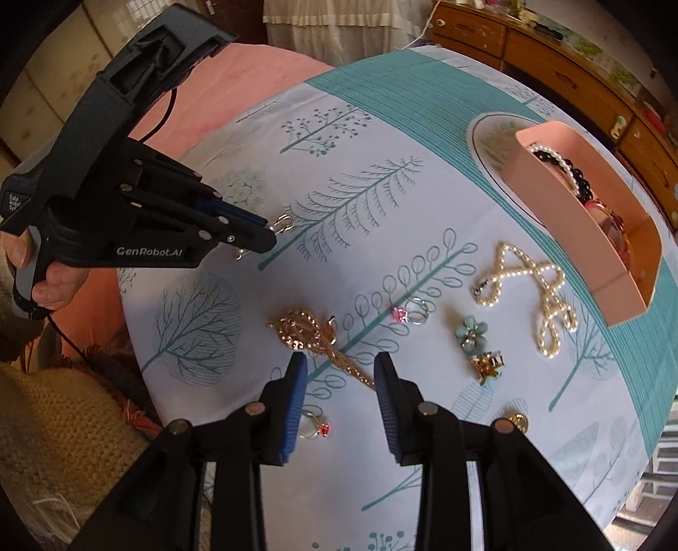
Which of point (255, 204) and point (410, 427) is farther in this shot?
point (255, 204)

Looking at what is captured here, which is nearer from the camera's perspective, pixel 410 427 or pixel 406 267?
pixel 410 427

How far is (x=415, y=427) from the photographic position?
72mm

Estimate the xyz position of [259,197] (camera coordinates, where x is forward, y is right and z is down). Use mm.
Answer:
(207, -70, -83)

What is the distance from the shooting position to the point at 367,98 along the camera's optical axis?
0.807ft

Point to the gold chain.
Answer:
(316, 335)

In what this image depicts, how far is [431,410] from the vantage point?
3.00 inches

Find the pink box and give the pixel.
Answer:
(593, 237)

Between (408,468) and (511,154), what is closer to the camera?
(408,468)

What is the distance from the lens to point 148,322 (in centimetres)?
18.3

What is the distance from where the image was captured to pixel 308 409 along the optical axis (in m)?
0.15

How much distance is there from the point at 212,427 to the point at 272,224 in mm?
161

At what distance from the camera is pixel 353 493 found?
124 millimetres

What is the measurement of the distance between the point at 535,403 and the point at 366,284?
0.475ft

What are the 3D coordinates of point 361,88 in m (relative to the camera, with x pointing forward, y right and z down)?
(0.254, 0.027, -0.259)

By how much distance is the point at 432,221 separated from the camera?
0.582ft

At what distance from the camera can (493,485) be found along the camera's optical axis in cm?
4.6

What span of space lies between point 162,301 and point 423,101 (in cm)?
34.8

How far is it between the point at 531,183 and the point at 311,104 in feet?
0.84
